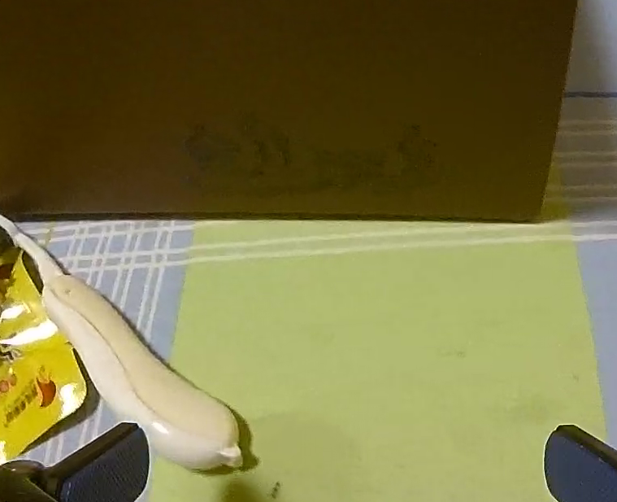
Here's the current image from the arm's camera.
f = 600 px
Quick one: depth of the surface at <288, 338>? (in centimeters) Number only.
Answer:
21.2
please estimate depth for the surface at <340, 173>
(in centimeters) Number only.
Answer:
21.2
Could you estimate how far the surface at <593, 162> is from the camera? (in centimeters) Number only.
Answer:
22.7
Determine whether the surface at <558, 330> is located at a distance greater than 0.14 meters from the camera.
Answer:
Yes
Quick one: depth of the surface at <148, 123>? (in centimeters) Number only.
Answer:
20.3
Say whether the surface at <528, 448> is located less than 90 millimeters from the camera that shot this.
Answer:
No
